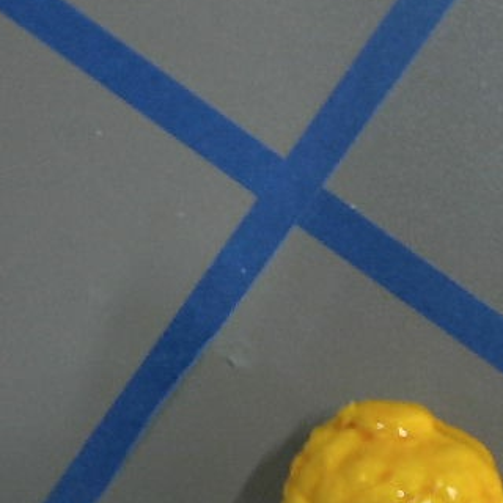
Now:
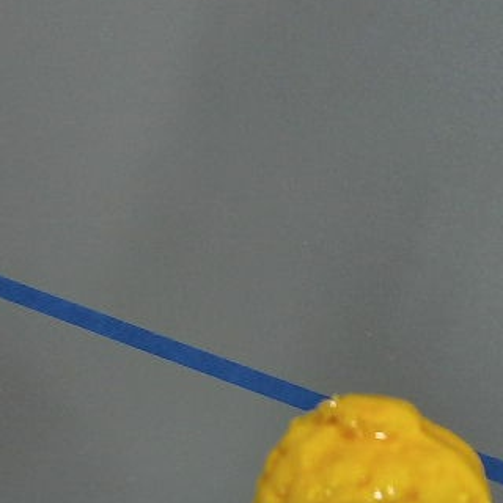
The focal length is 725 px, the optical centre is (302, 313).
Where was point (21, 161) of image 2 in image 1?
out of view
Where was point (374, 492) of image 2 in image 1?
moved
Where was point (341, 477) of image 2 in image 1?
moved
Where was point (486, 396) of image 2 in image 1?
out of view
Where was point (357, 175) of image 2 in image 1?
out of view
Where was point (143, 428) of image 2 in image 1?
out of view
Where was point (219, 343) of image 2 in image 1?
out of view
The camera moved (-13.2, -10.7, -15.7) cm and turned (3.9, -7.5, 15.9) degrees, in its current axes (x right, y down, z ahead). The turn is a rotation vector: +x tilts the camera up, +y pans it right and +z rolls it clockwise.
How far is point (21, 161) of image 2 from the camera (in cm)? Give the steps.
Match in image 1: out of view, so can't triangulate
Depth ≈ 34.8 cm
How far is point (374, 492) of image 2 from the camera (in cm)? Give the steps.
Match in image 1: it moved, so can't triangulate
Depth ≈ 17.7 cm
